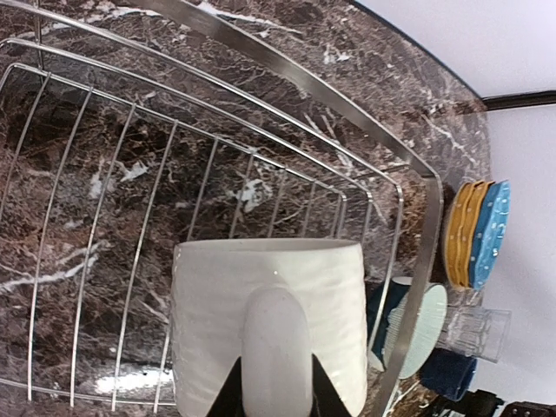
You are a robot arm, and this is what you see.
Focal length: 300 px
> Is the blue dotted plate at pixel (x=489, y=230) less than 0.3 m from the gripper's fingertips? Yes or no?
no
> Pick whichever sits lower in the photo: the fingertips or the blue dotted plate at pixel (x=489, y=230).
the fingertips
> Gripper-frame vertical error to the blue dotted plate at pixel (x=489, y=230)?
down 0.098 m
